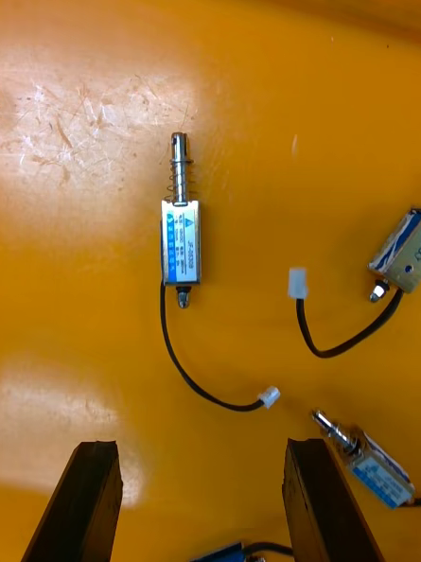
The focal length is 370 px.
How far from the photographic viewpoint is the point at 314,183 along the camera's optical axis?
14.0 cm

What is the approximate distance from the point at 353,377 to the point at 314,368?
1.7cm

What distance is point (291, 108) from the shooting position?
5.30 inches

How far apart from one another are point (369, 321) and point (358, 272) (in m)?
0.022

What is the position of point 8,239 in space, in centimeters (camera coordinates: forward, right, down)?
(14.2, -7.8, -1.6)

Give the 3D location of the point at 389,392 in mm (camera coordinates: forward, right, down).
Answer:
(160, 77, 48)

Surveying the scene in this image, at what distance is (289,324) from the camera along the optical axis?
0.500 ft

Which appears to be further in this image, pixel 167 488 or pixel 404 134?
pixel 167 488

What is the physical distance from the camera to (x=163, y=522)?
0.569 ft

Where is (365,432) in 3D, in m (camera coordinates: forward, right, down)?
(0.164, 0.068, 0.067)

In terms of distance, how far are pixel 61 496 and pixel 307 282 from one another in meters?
0.109

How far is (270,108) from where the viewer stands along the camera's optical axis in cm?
13.4

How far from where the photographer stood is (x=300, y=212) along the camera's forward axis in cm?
14.3

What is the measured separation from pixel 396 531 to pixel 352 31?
0.706 feet

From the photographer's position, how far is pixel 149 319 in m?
0.150

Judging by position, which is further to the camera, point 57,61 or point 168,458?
point 168,458

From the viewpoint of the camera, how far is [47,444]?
16.3 cm

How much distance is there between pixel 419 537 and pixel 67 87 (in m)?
0.248

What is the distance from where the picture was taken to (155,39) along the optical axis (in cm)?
12.8

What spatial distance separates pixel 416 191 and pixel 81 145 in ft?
0.418
